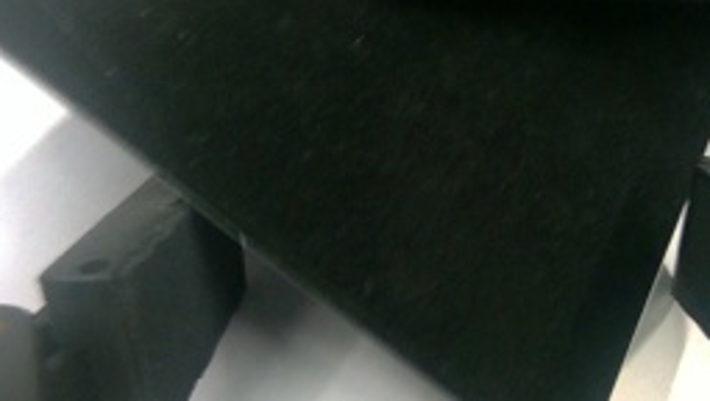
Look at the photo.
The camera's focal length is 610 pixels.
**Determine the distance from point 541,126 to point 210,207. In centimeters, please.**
Approx. 4.6 cm.

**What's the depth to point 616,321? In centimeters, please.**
Approx. 7.8 cm.

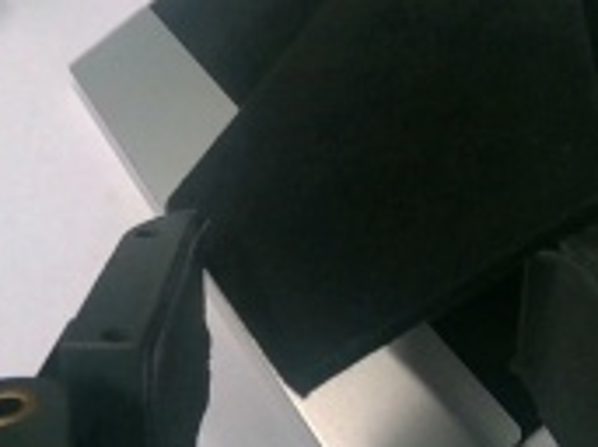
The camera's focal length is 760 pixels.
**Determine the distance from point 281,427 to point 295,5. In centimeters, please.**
Approx. 11.1 cm.

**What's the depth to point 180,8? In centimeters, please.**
Approx. 21.6 cm.

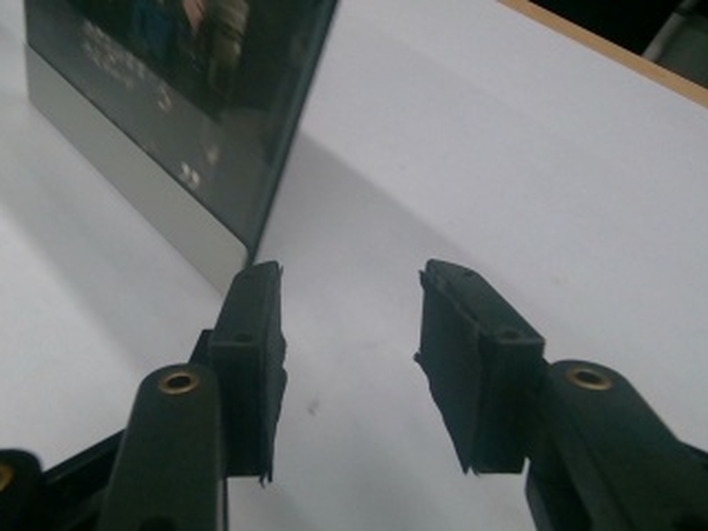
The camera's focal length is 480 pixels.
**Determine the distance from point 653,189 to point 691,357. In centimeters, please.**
Approx. 11.5 cm.

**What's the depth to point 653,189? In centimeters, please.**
Approx. 29.0 cm.

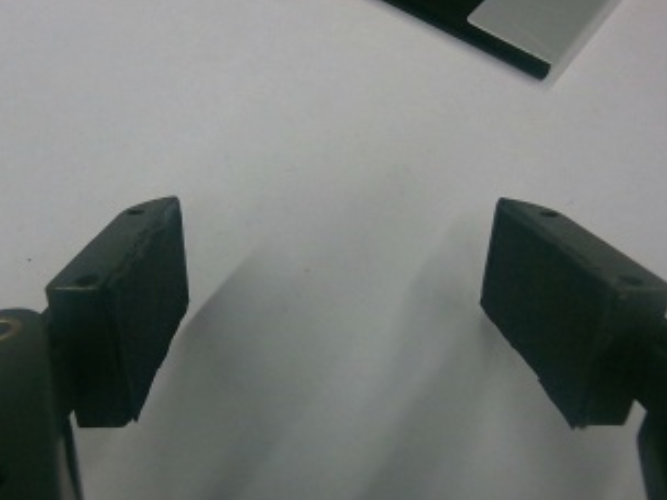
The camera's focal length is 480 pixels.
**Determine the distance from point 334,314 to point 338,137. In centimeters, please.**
Approx. 5.2 cm.

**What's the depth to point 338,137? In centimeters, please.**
Approx. 13.2 cm.

